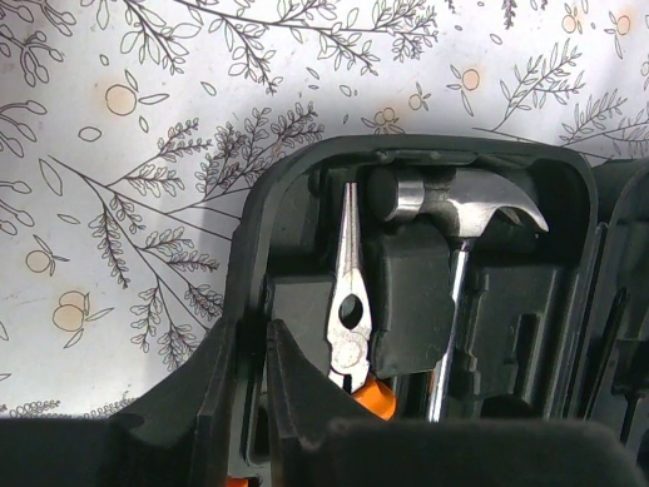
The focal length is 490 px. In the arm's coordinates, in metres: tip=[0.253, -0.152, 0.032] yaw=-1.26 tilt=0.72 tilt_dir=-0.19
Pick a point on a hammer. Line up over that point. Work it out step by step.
Hammer: pixel (462, 197)
Where the gripper would land: (249, 330)
Gap right in the picture: about 0.081 m
Gap up in the picture: about 0.037 m
Picture right, in the arm's axes = (cos(yaw), sin(yaw)) = (cos(-1.26), sin(-1.26)) = (0.306, -0.952)
Picture up, in the arm's axes = (-sin(yaw), cos(yaw)) = (0.952, 0.306)
Move = gap right * picture right + gap up * picture up = 0.081 * (0.306, -0.952) + 0.037 * (0.952, 0.306) = (0.060, -0.066) m
Target = tip + move = (0.253, -0.152) + (0.060, -0.066) = (0.313, -0.218) m
Length of the move = sqrt(0.060^2 + (-0.066)^2) = 0.089 m
Lined up already (within 0.02 m)? 0.089 >= 0.02, so no
